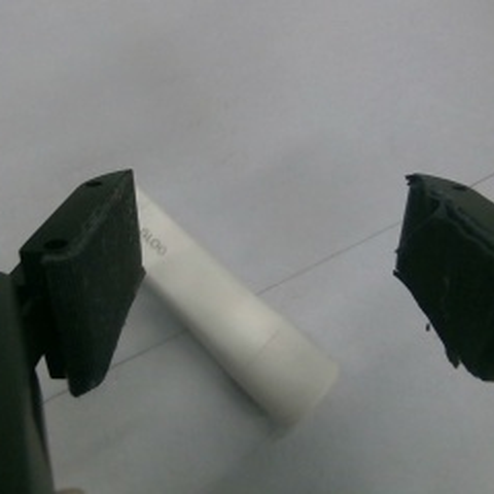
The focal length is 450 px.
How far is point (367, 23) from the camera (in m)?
0.185
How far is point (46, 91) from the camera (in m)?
0.166
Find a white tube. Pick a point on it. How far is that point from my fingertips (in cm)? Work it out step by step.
Where the fingertips would meet: pixel (260, 227), depth ~ 10.8 cm
White tube: pixel (280, 369), depth ~ 12.5 cm
Ahead = object depth - fingertip depth = 12.5 - 10.8 = 1.7 cm
Right of the fingertips ~ 0.6 cm
Down from the fingertips ~ 3.9 cm
Total distance = sqrt(ahead**2 + right**2 + down**2) = sqrt(1.7**2 + 0.6**2 + 3.9**2) = 4.3 cm
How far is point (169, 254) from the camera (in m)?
0.133
